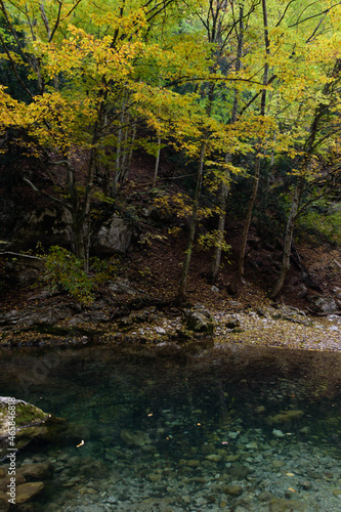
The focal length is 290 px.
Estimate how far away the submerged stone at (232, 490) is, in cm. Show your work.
Edges: (223, 489), (242, 491)
Physical size ≈ 22.0 cm
Size in pixels = √((242 - 223)² + (491 - 489)²) = 19 px
Distance = focal length · physical size / size in pixels = 290 · 22.0 / 19 = 335.8 cm
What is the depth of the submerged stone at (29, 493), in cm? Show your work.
Edges: (15, 495), (43, 487)
Physical size ≈ 31.0 cm
Size in pixels = √((43 - 15)² + (495 - 487)²) = 29 px
Distance = focal length · physical size / size in pixels = 290 · 31.0 / 29 = 310.0 cm
